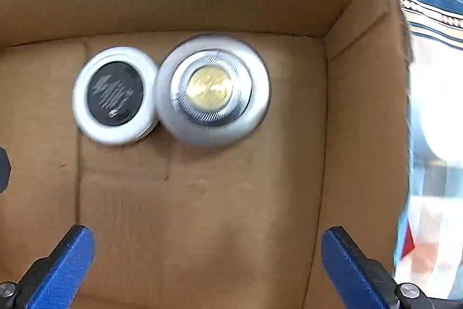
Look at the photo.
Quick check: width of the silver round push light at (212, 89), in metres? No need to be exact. 0.07
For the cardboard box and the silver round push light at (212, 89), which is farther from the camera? cardboard box
